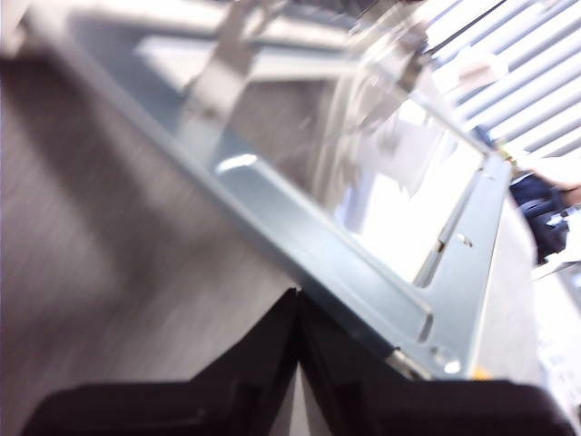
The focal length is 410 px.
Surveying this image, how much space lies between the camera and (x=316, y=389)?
0.297 ft

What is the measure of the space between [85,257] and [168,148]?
0.251 feet

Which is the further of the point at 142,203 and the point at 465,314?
the point at 142,203

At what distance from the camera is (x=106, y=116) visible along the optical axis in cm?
19.9

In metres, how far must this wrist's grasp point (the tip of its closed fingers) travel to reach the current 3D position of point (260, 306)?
0.097

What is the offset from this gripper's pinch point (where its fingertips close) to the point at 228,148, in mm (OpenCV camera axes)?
(-22, -51, 4)

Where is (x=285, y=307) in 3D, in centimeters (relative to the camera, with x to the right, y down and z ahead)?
(-0.3, 2.5, 11.4)

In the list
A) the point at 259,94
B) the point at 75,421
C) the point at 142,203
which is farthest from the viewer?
the point at 259,94

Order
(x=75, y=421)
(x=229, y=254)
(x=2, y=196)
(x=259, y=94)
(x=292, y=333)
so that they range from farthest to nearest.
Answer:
1. (x=259, y=94)
2. (x=229, y=254)
3. (x=2, y=196)
4. (x=292, y=333)
5. (x=75, y=421)

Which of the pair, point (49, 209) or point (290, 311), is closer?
point (290, 311)

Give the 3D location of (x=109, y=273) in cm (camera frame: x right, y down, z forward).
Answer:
(-7.5, 2.2, 16.5)

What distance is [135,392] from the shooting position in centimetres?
5.6

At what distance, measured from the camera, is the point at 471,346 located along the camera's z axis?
0.384ft

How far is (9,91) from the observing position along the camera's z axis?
16.8 centimetres

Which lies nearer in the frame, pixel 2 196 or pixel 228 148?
pixel 228 148

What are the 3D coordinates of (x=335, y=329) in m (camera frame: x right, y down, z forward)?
(0.009, 0.027, 0.100)

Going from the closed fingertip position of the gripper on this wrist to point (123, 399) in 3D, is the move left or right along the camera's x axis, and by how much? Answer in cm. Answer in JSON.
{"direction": "left", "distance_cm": 2.4}

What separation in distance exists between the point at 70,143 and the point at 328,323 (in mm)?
142

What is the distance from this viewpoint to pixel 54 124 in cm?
17.7

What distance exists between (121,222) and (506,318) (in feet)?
1.528

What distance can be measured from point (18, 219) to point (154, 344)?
0.224ft

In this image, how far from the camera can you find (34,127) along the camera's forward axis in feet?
0.557

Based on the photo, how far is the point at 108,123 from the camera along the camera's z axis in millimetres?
198

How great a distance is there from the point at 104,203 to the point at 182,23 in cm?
8.2

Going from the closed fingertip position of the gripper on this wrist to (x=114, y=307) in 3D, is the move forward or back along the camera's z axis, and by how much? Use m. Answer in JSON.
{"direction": "forward", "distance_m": 0.038}

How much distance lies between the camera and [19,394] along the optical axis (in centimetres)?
12.7

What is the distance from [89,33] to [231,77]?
0.159 feet
